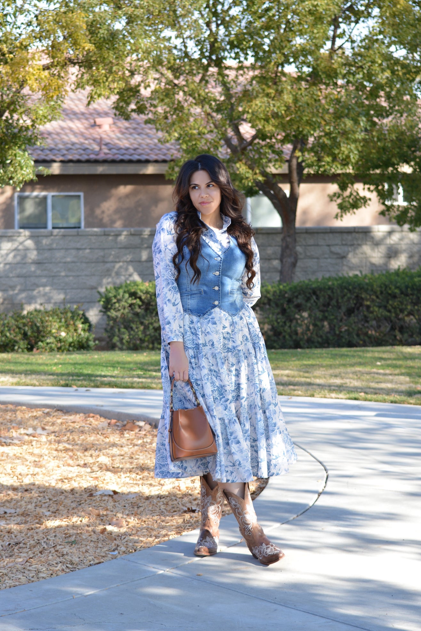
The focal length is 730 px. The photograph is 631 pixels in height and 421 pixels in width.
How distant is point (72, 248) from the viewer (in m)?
15.5

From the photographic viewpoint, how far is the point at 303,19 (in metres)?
12.2

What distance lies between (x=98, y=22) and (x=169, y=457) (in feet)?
29.8

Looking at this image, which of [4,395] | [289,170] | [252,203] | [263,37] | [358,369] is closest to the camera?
[4,395]

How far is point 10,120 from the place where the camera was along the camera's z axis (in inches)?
477

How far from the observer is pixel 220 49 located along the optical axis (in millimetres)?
13348

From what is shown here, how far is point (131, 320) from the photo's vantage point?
45.4ft

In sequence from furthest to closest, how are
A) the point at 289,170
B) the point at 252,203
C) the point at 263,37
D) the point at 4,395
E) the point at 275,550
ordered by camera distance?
the point at 252,203
the point at 289,170
the point at 263,37
the point at 4,395
the point at 275,550

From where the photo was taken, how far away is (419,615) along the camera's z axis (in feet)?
9.55

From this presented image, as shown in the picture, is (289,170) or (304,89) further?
(289,170)

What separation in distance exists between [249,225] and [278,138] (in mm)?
11609

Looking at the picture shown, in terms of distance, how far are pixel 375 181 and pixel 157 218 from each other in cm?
572

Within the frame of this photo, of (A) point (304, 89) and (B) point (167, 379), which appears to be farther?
(A) point (304, 89)

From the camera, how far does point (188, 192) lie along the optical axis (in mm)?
3755

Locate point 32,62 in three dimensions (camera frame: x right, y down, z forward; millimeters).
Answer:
(-2559, -3635, 10518)

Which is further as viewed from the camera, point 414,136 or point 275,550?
point 414,136

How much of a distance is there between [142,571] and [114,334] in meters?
10.7

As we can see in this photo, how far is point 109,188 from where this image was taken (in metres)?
17.9

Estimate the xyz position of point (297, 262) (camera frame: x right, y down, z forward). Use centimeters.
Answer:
(192, -117, 1624)

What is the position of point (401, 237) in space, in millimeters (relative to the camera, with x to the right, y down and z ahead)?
(4439, -1808, 17063)

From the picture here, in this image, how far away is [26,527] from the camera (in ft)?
13.8

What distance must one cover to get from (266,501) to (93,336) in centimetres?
1098

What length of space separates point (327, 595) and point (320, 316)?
10.7 meters
